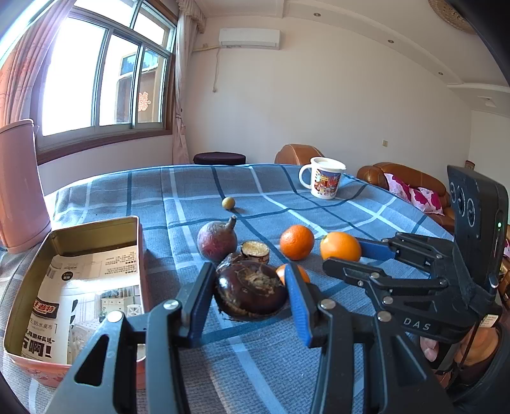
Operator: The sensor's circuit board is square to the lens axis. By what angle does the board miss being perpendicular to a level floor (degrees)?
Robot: About 22 degrees.
